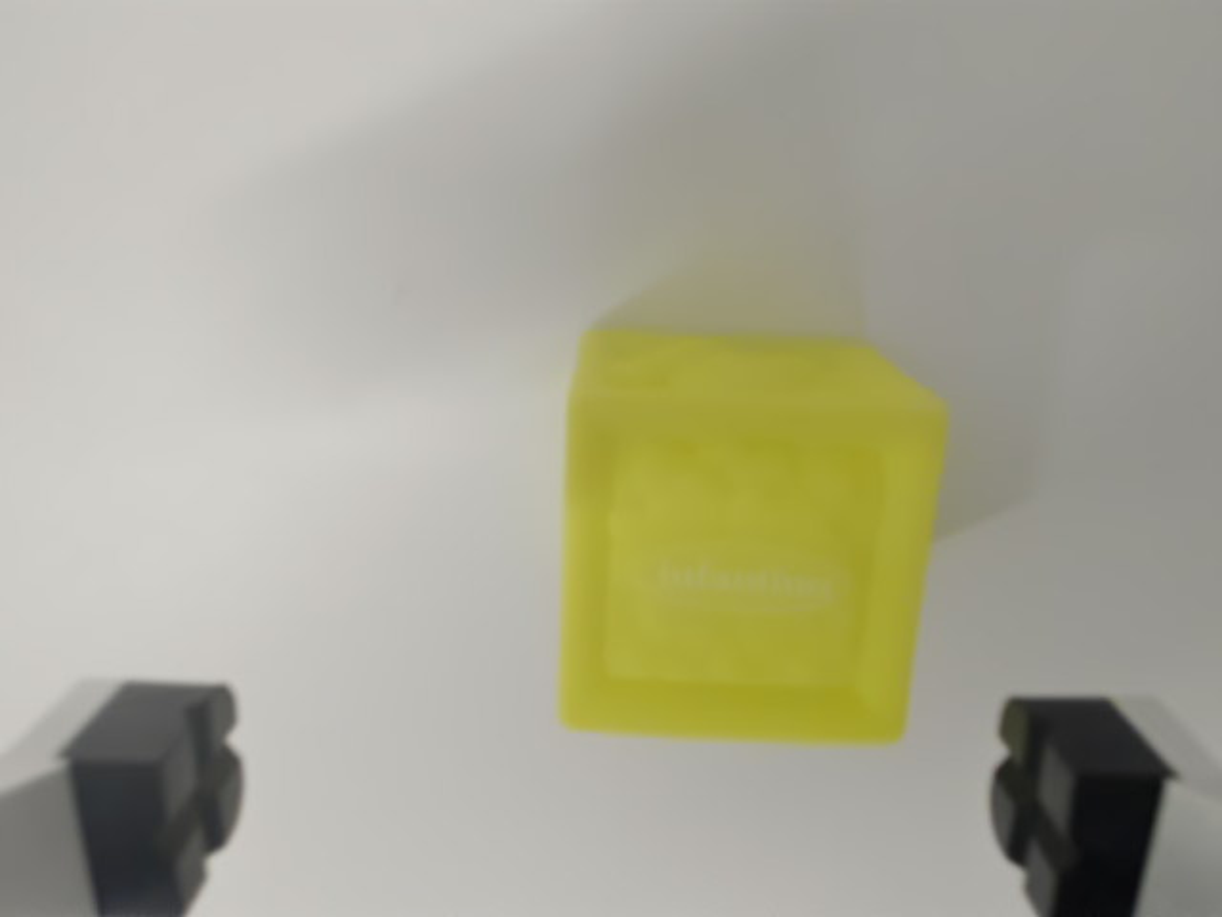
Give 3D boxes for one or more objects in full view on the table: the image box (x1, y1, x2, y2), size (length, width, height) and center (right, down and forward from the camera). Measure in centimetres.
yellow cube block: [561, 331, 947, 741]; [5.3, 5.0, 5.7]; [1.9, 0.9, 16.2] cm

